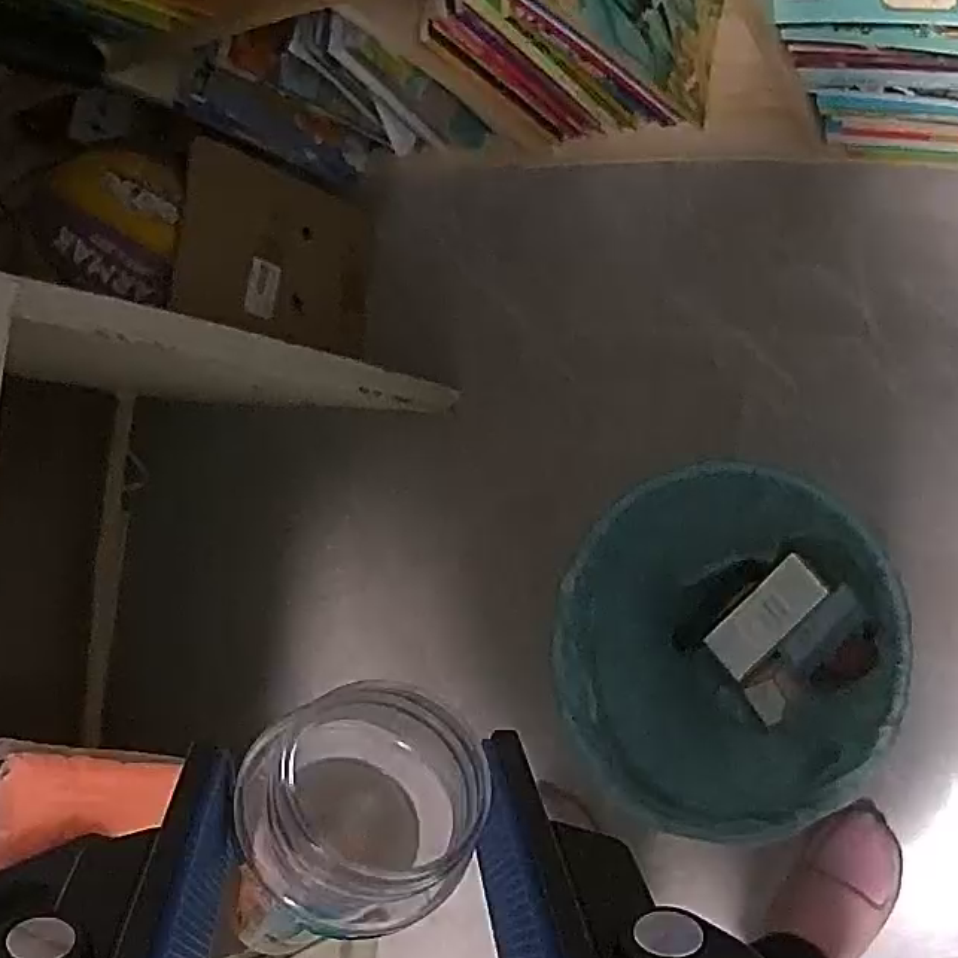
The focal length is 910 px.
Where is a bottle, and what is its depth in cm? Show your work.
Pixel: (359, 805)
Edges: (359, 684), (365, 936)
Apparent size = √((365 - 359)² + (936 - 684)²) = 252 px
Physical size ≈ 3.2 cm
Distance = focal length × physical size / apparent size = 910 × 3.2 / 252 = 11.6 cm
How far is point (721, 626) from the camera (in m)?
0.717
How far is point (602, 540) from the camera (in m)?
0.592
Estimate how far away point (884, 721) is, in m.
0.458
